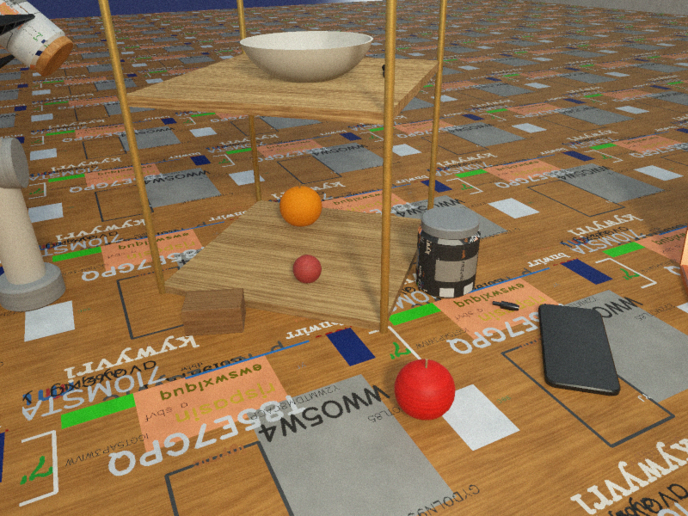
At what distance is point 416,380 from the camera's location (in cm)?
53.7

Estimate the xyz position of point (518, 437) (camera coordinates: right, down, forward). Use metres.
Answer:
(0.169, 0.174, 0.541)

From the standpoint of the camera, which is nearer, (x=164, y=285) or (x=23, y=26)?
(x=164, y=285)

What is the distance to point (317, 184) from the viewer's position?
3.728 ft

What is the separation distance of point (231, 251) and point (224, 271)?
6.1cm

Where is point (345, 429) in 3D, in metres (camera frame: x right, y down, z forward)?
(0.001, 0.171, 0.553)

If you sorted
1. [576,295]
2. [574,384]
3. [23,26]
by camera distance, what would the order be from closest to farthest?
[574,384], [576,295], [23,26]

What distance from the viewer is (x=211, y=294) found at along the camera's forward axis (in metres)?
0.705

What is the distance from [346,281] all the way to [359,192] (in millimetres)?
360

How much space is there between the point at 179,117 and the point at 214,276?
98.0cm

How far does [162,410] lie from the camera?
58.0 centimetres

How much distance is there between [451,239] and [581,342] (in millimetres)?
197

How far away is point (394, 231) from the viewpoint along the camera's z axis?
911 mm

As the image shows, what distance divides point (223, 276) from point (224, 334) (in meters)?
0.125

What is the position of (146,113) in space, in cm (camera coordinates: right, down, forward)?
(-59.3, -43.5, 167.1)

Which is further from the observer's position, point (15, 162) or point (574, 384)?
point (15, 162)

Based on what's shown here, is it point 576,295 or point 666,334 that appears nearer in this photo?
point 666,334

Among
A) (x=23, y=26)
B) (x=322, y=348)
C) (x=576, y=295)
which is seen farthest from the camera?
(x=23, y=26)

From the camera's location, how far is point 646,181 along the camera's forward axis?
1.120m

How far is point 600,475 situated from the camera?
500mm

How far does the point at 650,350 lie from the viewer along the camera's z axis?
65.3 centimetres

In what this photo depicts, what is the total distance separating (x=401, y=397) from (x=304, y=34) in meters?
0.518

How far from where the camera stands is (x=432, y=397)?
53.1 centimetres
